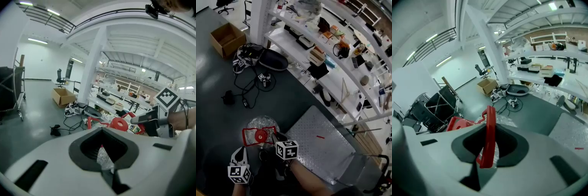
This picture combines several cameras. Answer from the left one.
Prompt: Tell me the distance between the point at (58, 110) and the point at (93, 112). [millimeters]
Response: Looks like 836mm.

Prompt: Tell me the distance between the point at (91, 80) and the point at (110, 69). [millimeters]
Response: Looks like 546mm.

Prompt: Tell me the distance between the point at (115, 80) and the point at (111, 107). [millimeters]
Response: Looks like 705mm.

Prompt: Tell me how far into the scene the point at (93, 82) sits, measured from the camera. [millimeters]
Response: Looks like 1424mm.

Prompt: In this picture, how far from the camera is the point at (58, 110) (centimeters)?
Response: Maybe 114.9cm.

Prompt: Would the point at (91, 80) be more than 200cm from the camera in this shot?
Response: No

